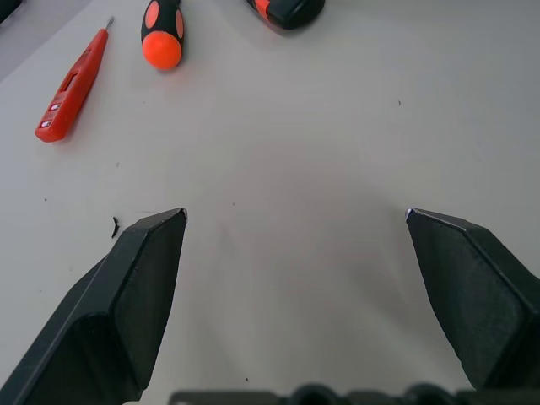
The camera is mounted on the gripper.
The estimated width of the slim orange screwdriver is 0.8 in.
From the viewpoint of this photo, the slim orange screwdriver is 8.6 in away.
